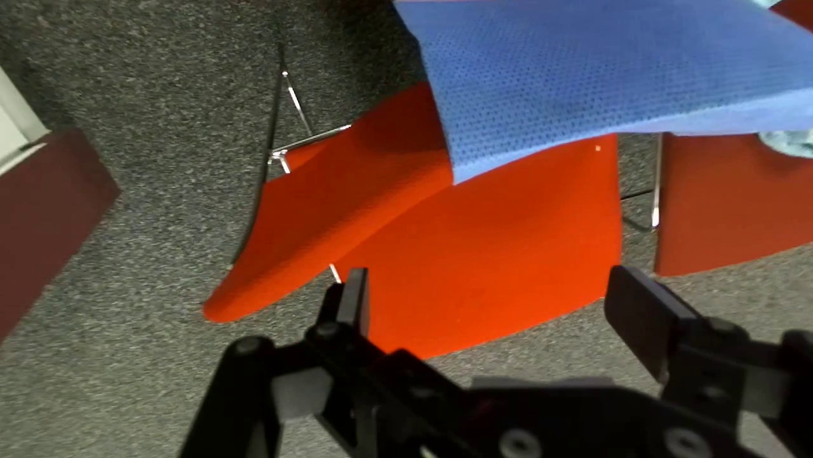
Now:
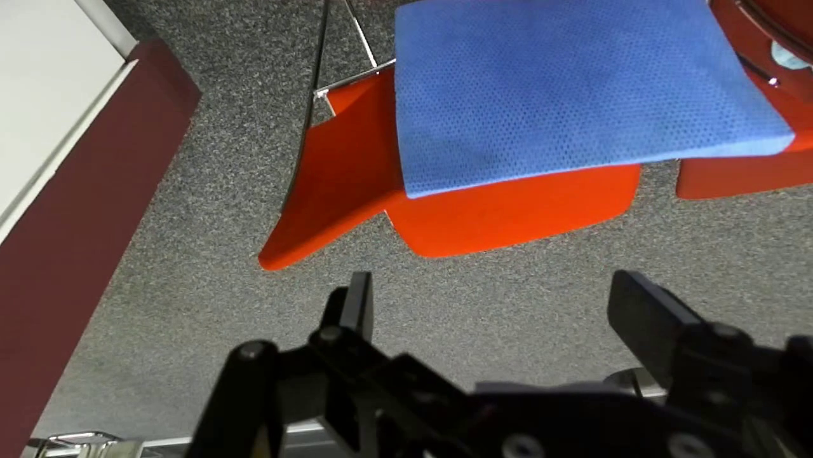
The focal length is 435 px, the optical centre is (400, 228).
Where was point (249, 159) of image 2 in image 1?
[171, 270]
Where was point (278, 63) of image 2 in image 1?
[216, 158]
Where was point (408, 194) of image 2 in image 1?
[454, 167]
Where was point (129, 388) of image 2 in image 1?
out of view
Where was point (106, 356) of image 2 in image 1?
out of view
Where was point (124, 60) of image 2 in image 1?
[28, 142]
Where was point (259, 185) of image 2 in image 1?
[180, 301]
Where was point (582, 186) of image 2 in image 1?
[567, 262]
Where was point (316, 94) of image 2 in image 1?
[272, 154]
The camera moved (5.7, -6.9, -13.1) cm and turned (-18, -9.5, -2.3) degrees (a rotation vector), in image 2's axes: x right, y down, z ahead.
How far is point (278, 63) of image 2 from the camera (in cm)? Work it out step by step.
Same point in image 1: (216, 158)
Lens distortion: small
With the camera's turn undone = (216, 158) rotated by (18, 9.5, 2.3) degrees = (288, 7)
Parallax in y = 7 - 63 = -56 px
Pixels from centre = 7 - 228 = -221 px
Depth = (focal length × move down - pixels from centre × move ahead) / parallax = (435 × (-6.9) - (-221) × (-13.1)) / (-56) = (-3001.5 - 2895.1) / (-56) = -5896.6 / (-56) = 105.3 cm
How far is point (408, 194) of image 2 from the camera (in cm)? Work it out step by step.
Same point in image 1: (454, 167)
Lens distortion: small
With the camera's turn undone = (454, 167) rotated by (18, 9.5, 2.3) degrees = (546, 14)
Parallax in y = 14 - 194 = -180 px
Pixels from centre = 14 - 228 = -214 px
Depth = (focal length × move down - pixels from centre × move ahead) / parallax = (435 × (-6.9) - (-214) × (-13.1)) / (-180) = (-3001.5 - 2803.4) / (-180) = -5804.9 / (-180) = 32.2 cm
